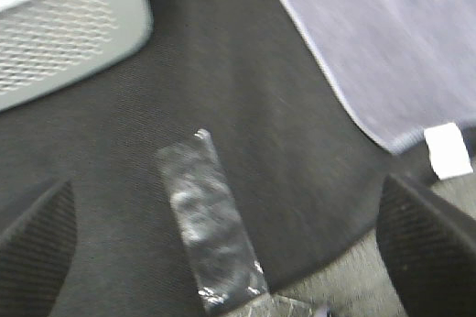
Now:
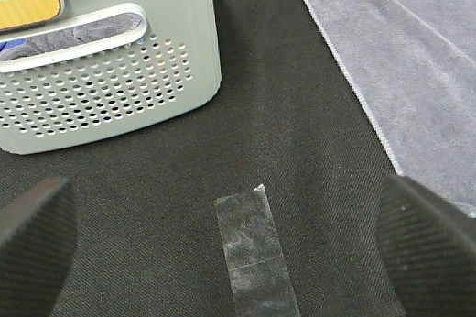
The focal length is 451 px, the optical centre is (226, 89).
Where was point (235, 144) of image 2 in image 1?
[171, 89]
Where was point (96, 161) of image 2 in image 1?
[19, 127]
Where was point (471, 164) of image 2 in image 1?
[411, 81]
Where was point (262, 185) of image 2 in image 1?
[204, 130]
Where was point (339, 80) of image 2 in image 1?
[276, 7]
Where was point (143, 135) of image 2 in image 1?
[68, 91]
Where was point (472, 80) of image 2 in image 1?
out of view
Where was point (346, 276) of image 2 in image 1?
[296, 210]
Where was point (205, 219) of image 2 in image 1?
[148, 173]
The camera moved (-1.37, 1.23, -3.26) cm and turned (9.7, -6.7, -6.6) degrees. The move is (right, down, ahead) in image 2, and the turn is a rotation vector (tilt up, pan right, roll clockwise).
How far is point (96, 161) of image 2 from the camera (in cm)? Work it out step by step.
Match in image 1: (19, 127)
Lens distortion: small
Corrected for the turn = (19, 127) rotated by (-9.7, 6.7, 6.6) degrees = (69, 181)
Parallax in x = 69 - 96 = -27 px
Pixels from centre = 69 - 226 = -157 px
Depth = (focal length * move right - pixels from centre * move ahead) / parallax = (451 * (-1.37) - (-157) * (-3.26)) / (-27) = (-617.87 - 511.82) / (-27) = -1129.69 / (-27) = 41.8 cm
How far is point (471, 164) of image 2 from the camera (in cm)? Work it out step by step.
Match in image 1: (411, 81)
Lens distortion: small
Corrected for the turn = (411, 81) rotated by (-9.7, 6.7, 6.6) degrees = (475, 186)
Parallax in y = 186 - 164 = 22 px
Pixels from centre = 186 - 89 = 97 px
Depth = (focal length * move down - pixels from centre * move ahead) / parallax = (451 * 1.23 - 97 * (-3.26)) / 22 = (554.73 - (-316.22)) / 22 = 870.95 / 22 = 39.6 cm
